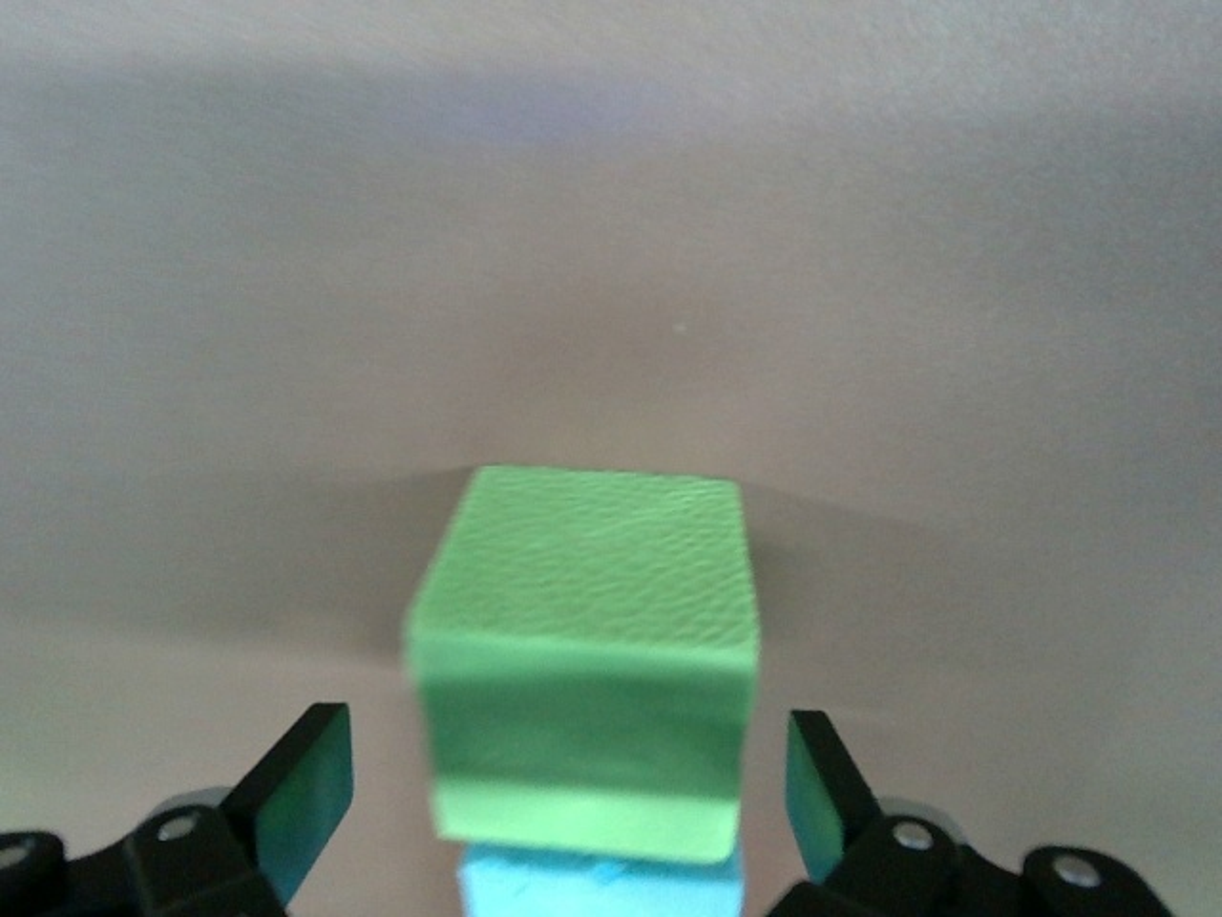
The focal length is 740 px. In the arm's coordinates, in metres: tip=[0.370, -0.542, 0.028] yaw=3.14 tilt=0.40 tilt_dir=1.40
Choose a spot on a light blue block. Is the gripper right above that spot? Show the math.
Light blue block: pixel (596, 889)
Where the gripper would land: (570, 746)
Error right in the image: about 0.007 m
Error up in the image: about -0.017 m
Image right, in the arm's axes = (cos(yaw), sin(yaw)) = (cos(3.14), sin(3.14)) = (-1.000, 0.002)
Image up, in the arm's axes = (-sin(yaw), cos(yaw)) = (-0.002, -1.000)
Move = error right * image right + error up * image up = 0.007 * (-1.000, 0.002) + (-0.017) * (-0.002, -1.000) = (-0.007, 0.017) m
New position = tip + move = (0.370, -0.542) + (-0.007, 0.017) = (0.363, -0.525) m
Length of the move = sqrt((-0.007)^2 + 0.017^2) = 0.018 m
Lined up (within 0.02 m)? 0.018 < 0.02, so yes
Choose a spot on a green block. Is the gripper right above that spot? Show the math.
Green block: pixel (583, 621)
Where the gripper would land: (570, 746)
Error right in the image: about 0.007 m
Error up in the image: about 0.051 m
Image right, in the arm's axes = (cos(yaw), sin(yaw)) = (cos(3.14), sin(3.14)) = (-1.000, 0.002)
Image up, in the arm's axes = (-sin(yaw), cos(yaw)) = (-0.002, -1.000)
Move = error right * image right + error up * image up = 0.007 * (-1.000, 0.002) + 0.051 * (-0.002, -1.000) = (-0.007, -0.051) m
New position = tip + move = (0.370, -0.542) + (-0.007, -0.051) = (0.363, -0.593) m
Length of the move = sqrt((-0.007)^2 + (-0.051)^2) = 0.051 m
Lined up (within 0.02 m)? 0.051 >= 0.02, so no
